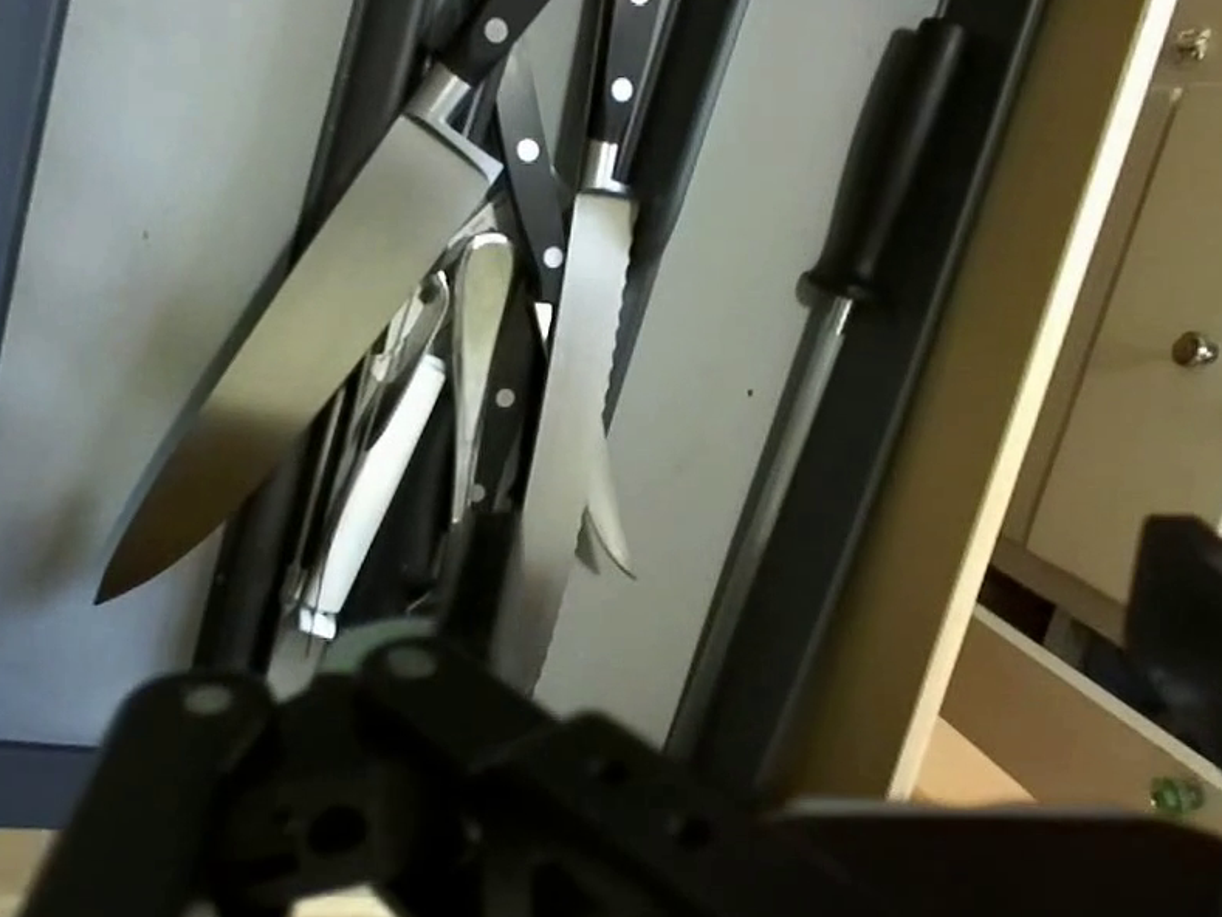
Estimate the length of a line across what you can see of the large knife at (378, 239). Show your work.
Real span ≈ 3.7 cm
Opposite edges: (334, 207), (424, 273)
Apparent span = √((424 - 334)² + (273 - 207)²) = 112 px
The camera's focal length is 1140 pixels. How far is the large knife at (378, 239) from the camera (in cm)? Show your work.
Distance = focal length × real span / apparent span = 1140 × 3.7 / 112 = 37.7 cm
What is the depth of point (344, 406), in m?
0.420
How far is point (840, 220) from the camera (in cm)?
46.9
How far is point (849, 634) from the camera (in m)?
0.478
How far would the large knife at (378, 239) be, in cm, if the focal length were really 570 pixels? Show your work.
Distance = focal length × real span / apparent span = 570 × 3.7 / 112 = 18.8 cm
